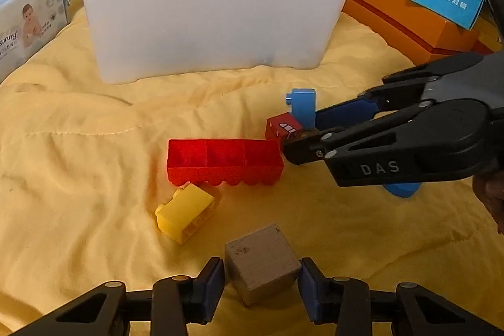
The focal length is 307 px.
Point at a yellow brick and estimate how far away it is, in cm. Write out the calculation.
Position in the image: (184, 212)
Edges: (163, 233), (205, 191)
Apparent size = √((205 − 163)² + (233 − 191)²) = 59 px
Real size ≈ 3.6 cm
Depth = focal length × real size ÷ apparent size = 307 × 3.6 ÷ 59 = 18.7 cm
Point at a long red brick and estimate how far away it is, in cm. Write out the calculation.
Position in the image: (224, 160)
Edges: (166, 163), (283, 161)
Apparent size = √((283 − 166)² + (163 − 161)²) = 117 px
Real size ≈ 7.4 cm
Depth = focal length × real size ÷ apparent size = 307 × 7.4 ÷ 117 = 19.4 cm
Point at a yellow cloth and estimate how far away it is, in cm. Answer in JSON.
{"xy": [56, 159], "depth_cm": 18.5}
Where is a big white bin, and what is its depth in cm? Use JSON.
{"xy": [211, 6], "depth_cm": 22.2}
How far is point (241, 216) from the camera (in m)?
0.192
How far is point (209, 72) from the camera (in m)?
0.278
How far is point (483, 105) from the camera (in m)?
0.107
